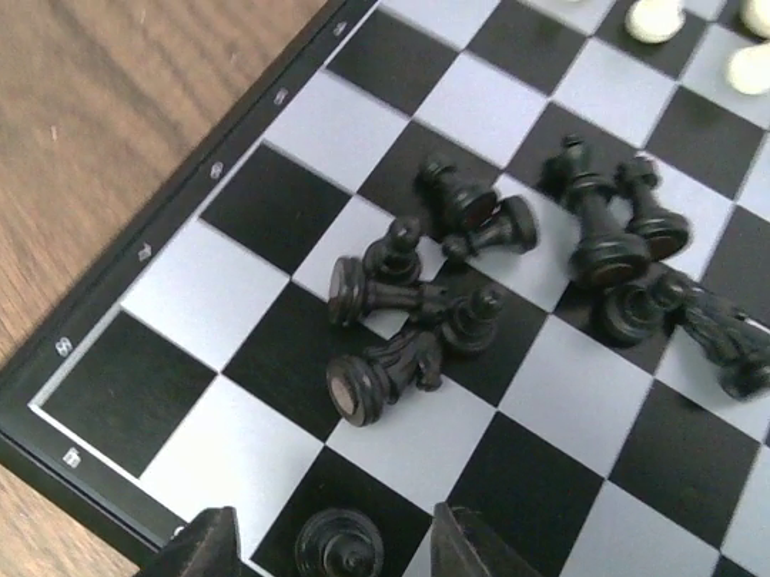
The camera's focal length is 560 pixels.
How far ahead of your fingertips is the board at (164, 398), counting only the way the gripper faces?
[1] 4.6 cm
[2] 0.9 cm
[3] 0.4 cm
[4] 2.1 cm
[1]
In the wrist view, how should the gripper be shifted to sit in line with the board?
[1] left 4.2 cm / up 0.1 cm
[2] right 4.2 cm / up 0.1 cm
[1]
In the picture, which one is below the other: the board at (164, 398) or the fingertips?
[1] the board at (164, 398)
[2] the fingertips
[2]
